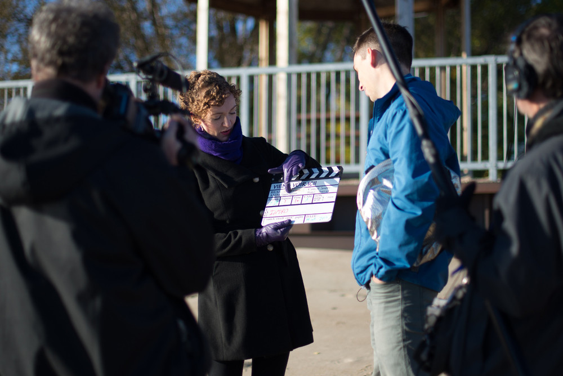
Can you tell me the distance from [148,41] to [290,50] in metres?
12.1

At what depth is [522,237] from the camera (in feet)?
5.56

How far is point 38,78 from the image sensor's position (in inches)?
70.2

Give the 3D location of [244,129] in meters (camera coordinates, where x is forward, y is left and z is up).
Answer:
(9.23, 0.58, 0.93)

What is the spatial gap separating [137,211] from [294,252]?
76.0 inches

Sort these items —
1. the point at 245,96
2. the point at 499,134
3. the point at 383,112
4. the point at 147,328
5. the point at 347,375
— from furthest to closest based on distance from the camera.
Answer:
the point at 499,134
the point at 245,96
the point at 347,375
the point at 383,112
the point at 147,328

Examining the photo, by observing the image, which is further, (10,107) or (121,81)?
(121,81)

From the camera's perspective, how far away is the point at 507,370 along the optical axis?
1.84 meters

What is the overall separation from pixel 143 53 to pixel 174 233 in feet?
64.5

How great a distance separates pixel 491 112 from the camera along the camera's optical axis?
8.39 metres

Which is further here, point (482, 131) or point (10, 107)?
point (482, 131)

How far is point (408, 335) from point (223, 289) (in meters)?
1.06

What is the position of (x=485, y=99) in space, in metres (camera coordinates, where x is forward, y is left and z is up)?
(15.98, -5.56, 2.40)

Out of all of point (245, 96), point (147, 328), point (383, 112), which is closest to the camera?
point (147, 328)

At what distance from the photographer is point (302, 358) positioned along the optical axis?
16.7 ft

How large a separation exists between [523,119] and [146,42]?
13225 millimetres

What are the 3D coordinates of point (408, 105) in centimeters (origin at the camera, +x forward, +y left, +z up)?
(210, -45, 29)

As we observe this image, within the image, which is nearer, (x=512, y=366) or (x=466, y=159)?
(x=512, y=366)

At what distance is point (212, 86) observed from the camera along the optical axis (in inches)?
130

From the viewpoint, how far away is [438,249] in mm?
2734

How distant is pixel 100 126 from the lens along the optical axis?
5.51 ft

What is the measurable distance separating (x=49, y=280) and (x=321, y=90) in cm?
741

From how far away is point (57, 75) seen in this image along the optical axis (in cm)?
174
